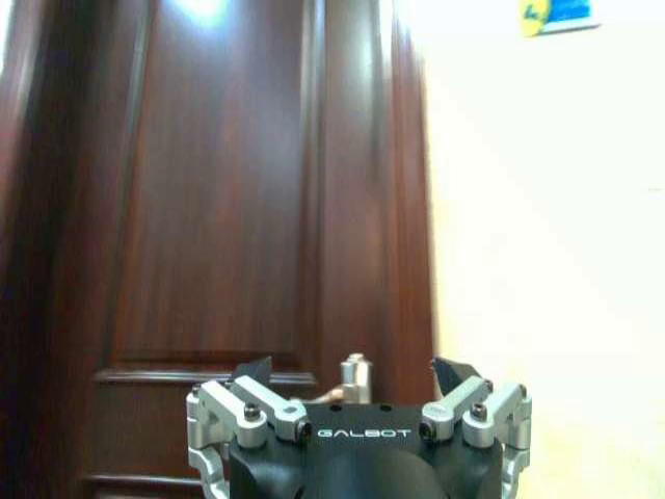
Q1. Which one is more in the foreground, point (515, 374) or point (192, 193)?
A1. point (515, 374)

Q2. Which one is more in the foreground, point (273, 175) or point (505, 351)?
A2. point (505, 351)

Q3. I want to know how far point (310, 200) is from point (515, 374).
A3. 40.7 cm

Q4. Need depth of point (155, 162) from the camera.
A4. 73.6 cm

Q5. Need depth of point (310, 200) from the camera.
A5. 65.6 cm

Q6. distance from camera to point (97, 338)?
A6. 67.9 cm

